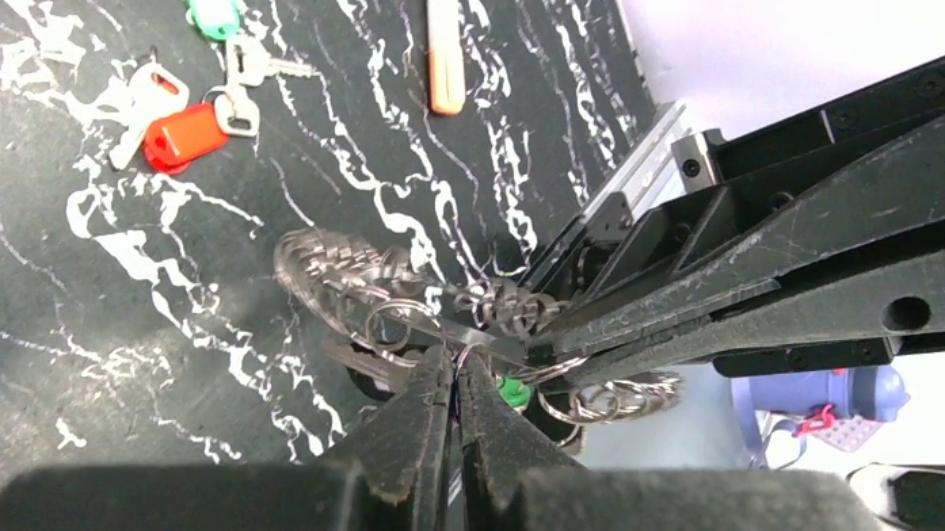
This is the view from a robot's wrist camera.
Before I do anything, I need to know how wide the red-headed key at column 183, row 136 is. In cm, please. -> Somewhere near 2.2 cm.
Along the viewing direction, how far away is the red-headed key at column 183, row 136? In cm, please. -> Estimated at 28.0 cm.
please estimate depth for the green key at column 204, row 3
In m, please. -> Close to 0.291 m.
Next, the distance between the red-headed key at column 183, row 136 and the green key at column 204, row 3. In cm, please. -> I'd say 7.1 cm.
